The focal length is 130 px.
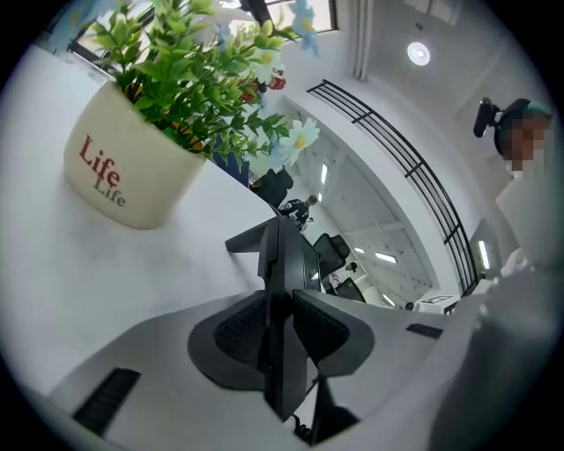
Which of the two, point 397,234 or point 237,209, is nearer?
point 237,209

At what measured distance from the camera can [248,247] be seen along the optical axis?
0.17 metres

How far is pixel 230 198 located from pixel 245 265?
0.20m

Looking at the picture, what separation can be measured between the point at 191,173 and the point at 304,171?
19.580ft

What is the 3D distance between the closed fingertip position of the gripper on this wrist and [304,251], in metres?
0.07

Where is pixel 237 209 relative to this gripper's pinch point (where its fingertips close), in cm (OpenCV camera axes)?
(-11.5, -9.7, 22.5)

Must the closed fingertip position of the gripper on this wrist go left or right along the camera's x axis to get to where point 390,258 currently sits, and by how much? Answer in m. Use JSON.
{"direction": "right", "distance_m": 2.916}

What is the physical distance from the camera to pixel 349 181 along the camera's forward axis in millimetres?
3320

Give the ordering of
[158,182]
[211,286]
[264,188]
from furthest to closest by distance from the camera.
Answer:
[264,188] → [211,286] → [158,182]

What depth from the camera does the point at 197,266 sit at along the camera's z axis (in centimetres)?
12.8

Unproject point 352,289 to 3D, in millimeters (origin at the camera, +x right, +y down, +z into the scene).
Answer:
(1004, 875, 1592)

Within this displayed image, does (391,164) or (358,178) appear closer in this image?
(391,164)

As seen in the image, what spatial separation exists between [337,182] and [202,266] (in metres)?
4.59

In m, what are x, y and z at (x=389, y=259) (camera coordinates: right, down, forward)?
(2.946, 0.902, 2.911)

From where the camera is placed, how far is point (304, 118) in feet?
10.17

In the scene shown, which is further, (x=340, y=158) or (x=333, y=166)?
(x=333, y=166)

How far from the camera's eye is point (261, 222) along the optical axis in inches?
17.92

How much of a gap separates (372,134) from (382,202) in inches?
57.92

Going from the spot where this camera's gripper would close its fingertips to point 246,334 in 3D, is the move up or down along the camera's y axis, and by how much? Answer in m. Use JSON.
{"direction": "down", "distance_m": 0.031}

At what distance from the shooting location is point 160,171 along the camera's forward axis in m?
0.08

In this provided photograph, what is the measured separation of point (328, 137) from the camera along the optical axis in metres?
2.80

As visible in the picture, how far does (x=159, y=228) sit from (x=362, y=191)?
3.75 metres

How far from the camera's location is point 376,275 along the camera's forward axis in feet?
14.28

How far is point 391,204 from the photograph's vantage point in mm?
2061

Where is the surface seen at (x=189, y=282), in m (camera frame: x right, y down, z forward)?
(-0.085, 0.053, 0.106)

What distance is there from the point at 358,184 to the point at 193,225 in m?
3.68

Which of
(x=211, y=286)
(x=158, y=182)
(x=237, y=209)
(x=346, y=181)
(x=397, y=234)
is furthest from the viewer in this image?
(x=346, y=181)
